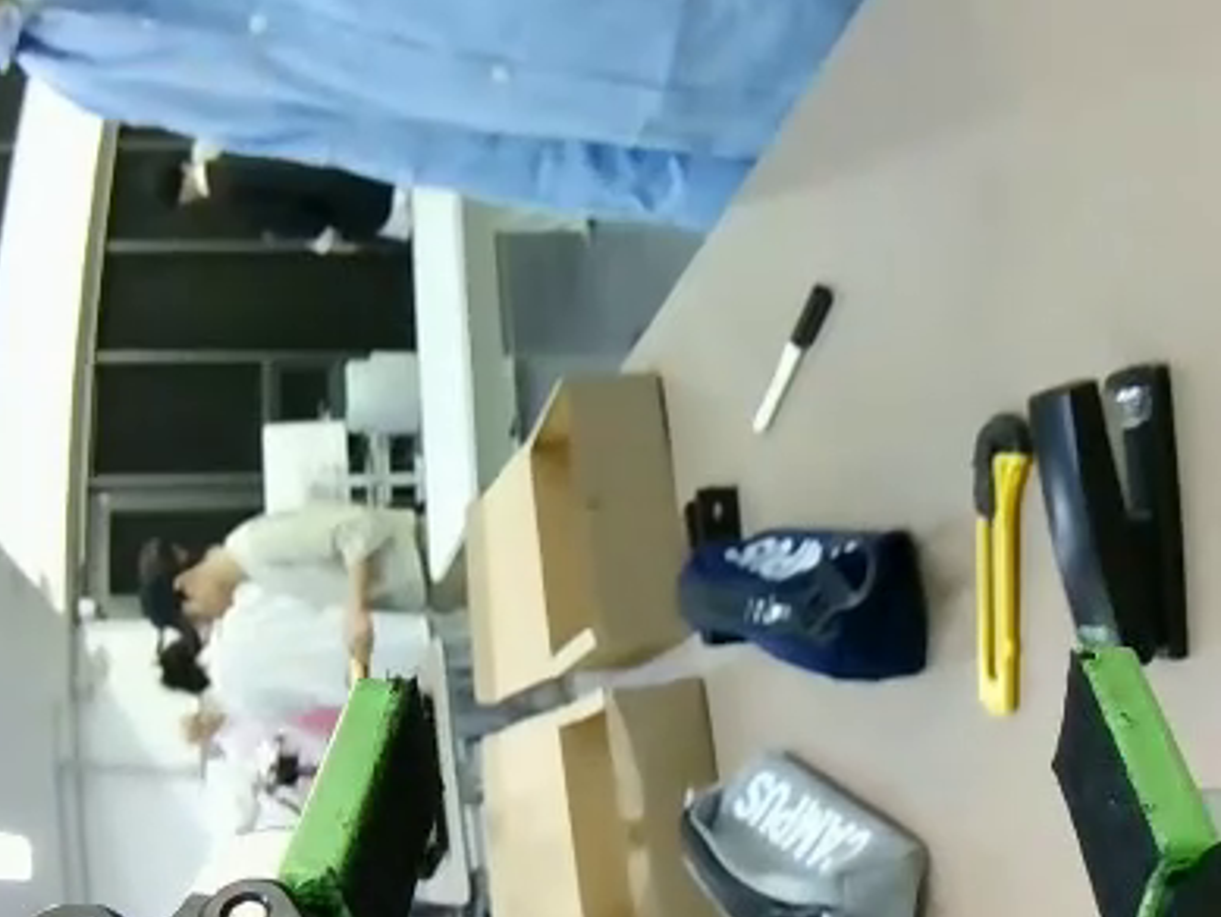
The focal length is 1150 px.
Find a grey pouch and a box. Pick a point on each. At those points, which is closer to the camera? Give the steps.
Grey pouch: pixel (795, 862), depth ≈ 64.3 cm
Box: pixel (554, 588), depth ≈ 110.2 cm
Comparison: 64.3 < 110.2
Answer: grey pouch
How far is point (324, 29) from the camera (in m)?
0.714
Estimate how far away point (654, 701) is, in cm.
90.3
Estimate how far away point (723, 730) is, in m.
0.883
